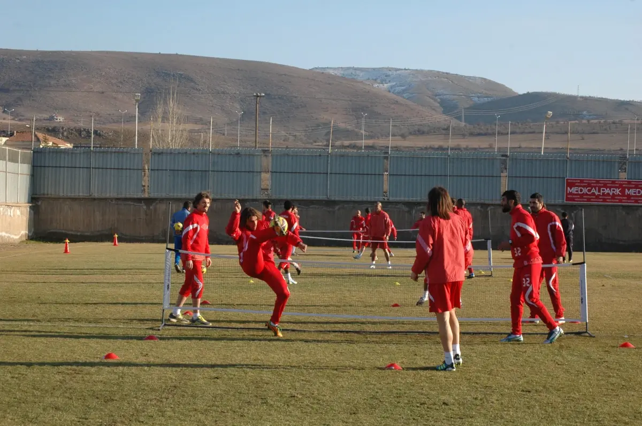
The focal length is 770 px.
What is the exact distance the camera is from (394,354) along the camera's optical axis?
9719mm

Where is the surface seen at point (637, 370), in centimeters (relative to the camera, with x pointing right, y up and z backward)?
(362, -180, -882)

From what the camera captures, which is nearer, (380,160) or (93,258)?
(93,258)

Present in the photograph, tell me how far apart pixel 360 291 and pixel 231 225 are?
15.2 ft

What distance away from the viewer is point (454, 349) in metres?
8.87

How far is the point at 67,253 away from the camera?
28.7 metres

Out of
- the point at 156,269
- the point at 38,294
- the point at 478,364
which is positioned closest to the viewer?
the point at 478,364

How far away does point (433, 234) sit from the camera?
27.7ft

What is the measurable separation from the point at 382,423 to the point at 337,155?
33.8 m

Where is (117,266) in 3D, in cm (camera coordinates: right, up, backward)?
(-595, -158, -2253)

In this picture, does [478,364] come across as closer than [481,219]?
Yes

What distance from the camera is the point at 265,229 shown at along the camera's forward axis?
10.2 metres

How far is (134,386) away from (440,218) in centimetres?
368

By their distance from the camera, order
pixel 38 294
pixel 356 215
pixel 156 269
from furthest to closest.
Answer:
pixel 356 215, pixel 156 269, pixel 38 294

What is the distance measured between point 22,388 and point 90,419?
1.38 m

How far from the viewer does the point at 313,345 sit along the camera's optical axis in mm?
10234

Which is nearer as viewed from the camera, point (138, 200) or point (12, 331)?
point (12, 331)

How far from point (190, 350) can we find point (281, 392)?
242 centimetres

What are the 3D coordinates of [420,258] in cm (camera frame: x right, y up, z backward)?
(109, -50, -842)

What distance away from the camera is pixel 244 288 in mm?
16984

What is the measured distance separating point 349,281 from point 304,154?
21783 mm

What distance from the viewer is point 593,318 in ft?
42.5

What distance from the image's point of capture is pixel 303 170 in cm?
4006
